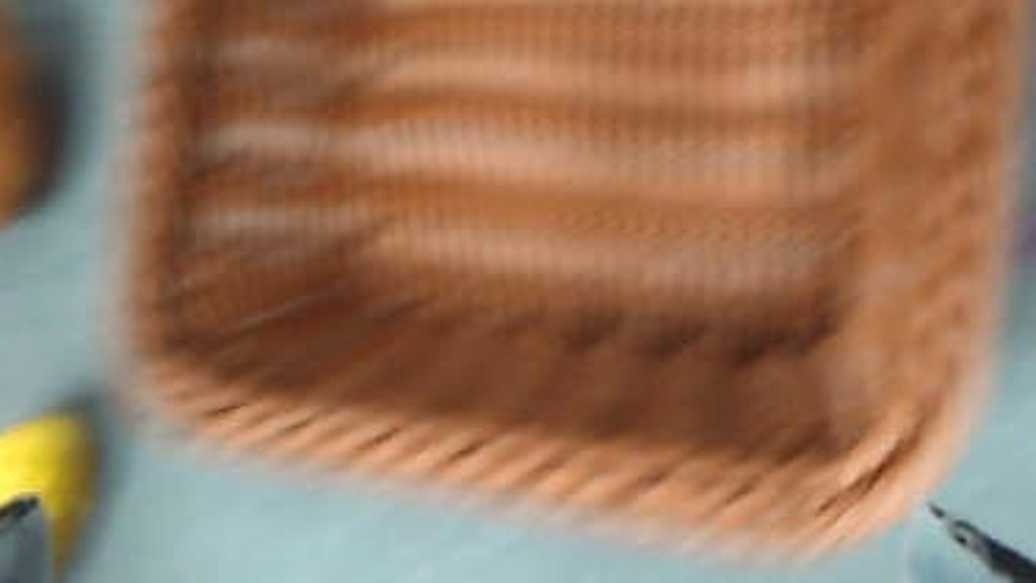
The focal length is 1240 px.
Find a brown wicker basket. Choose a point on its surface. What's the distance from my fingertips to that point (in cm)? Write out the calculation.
Where the fingertips would meet: pixel (504, 532), depth ≈ 13.4 cm
Brown wicker basket: pixel (578, 114), depth ≈ 30.3 cm
Ahead = object depth − fingertip depth = 30.3 − 13.4 = 16.9 cm
Right of the fingertips ≈ 1.8 cm
Down from the fingertips ≈ -6.9 cm
Straight-line distance = √(ahead² + right² + down²) = √(16.9² + 1.8² + (-6.9)²) = 18.3 cm
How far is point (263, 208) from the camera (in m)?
0.301
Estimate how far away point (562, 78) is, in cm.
30.5
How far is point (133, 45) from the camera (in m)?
0.373
